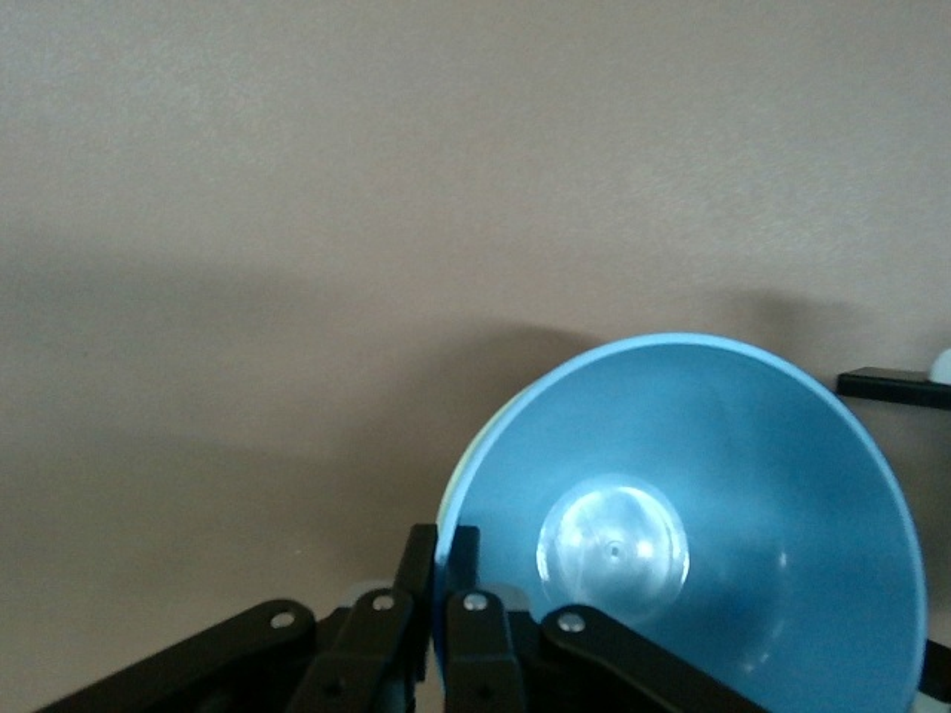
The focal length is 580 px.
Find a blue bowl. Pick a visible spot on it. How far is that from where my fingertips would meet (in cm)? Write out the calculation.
Where the fingertips would meet: pixel (444, 580), depth ≈ 16.4 cm
Blue bowl: pixel (675, 483), depth ≈ 19.2 cm
Forward = object depth − fingertip depth = 19.2 − 16.4 = 2.8 cm
Right of the fingertips ≈ 7.6 cm
Down from the fingertips ≈ -2.2 cm
Total distance = √(forward² + right² + down²) = √(2.8² + 7.6² + (-2.2)²) = 8.4 cm
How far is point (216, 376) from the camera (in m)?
0.216
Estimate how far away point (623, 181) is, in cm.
20.7
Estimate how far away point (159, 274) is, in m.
0.208
